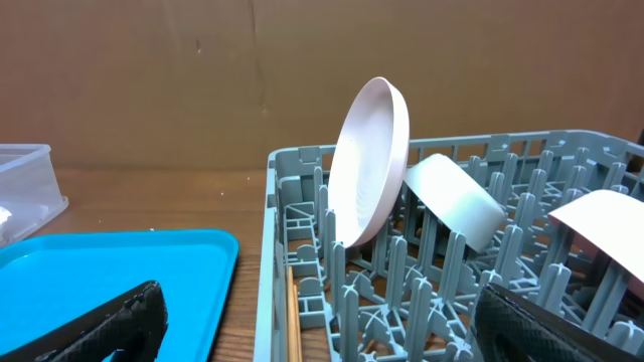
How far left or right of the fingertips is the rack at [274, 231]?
Maybe 1.5 inches to the left.
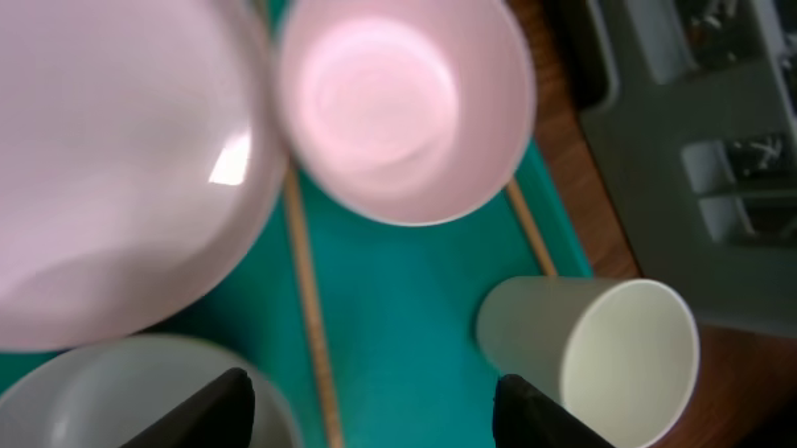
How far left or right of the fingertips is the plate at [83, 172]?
Maybe 5.1 inches to the left.
